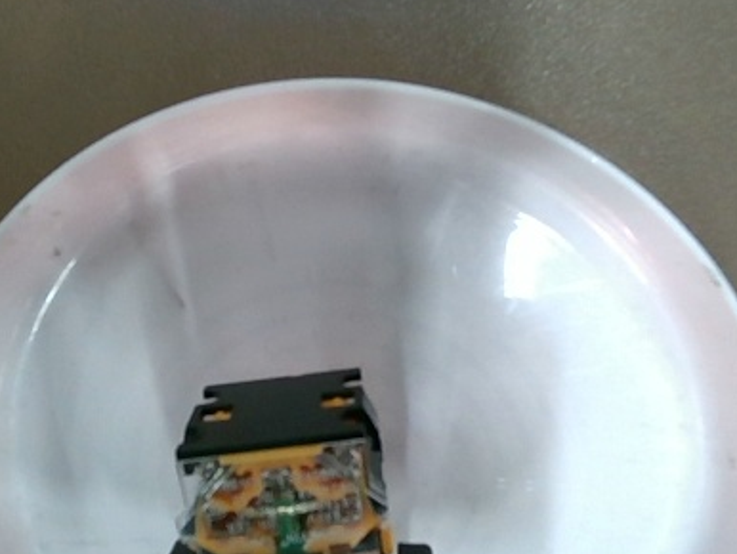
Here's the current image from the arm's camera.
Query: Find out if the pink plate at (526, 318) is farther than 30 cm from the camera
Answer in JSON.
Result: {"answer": false}
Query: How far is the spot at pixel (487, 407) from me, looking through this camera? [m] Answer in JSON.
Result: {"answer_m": 0.16}
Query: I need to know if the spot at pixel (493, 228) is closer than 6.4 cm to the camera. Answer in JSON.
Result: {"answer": false}
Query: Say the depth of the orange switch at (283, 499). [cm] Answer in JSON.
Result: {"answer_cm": 13}
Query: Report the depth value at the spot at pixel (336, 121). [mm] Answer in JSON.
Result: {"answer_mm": 145}
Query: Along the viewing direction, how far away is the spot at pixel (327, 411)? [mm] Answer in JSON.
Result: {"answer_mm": 138}
